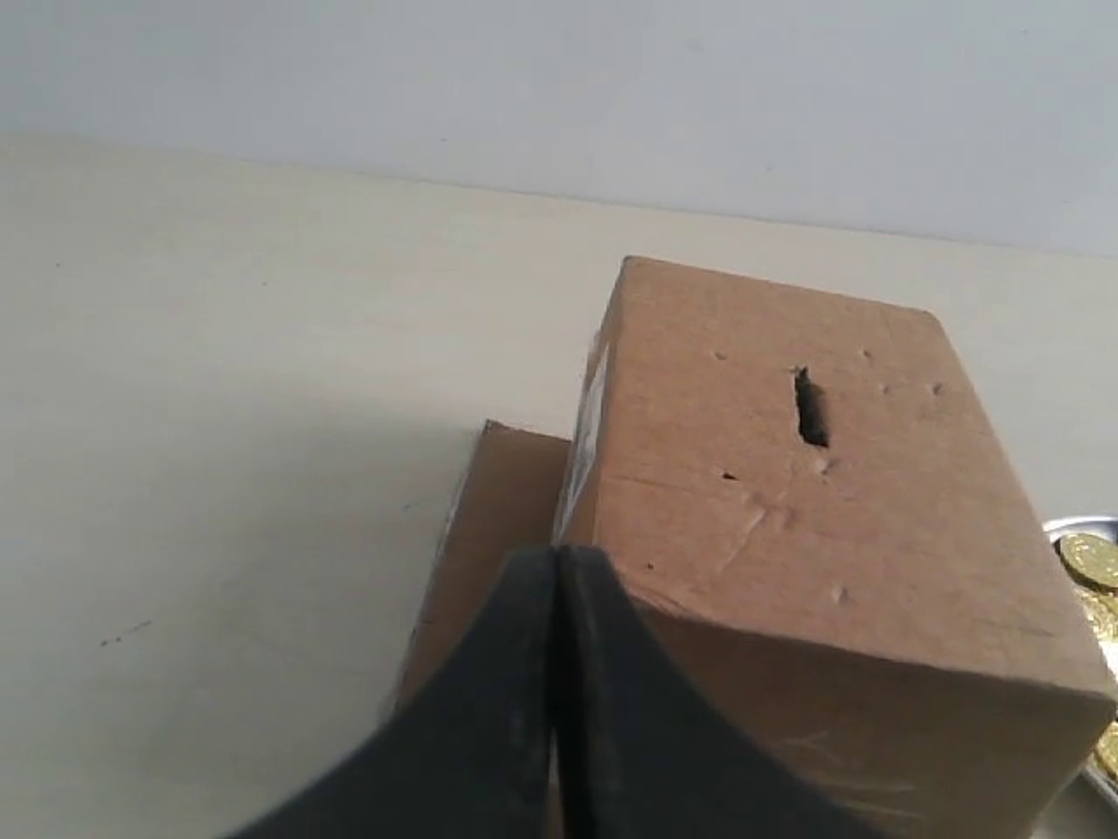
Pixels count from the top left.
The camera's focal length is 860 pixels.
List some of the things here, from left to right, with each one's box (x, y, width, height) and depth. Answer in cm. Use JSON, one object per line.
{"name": "brown cardboard box", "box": [397, 421, 172, 283], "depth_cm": 38.7}
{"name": "brown cardboard box", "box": [556, 259, 559, 580], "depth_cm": 25.1}
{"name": "metal tray", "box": [1043, 516, 75, 293], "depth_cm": 40.9}
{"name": "gold coin", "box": [1059, 533, 59, 58], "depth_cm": 39.1}
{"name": "gold coin", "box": [1076, 587, 42, 54], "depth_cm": 36.5}
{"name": "gold coin", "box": [1094, 722, 24, 59], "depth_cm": 31.3}

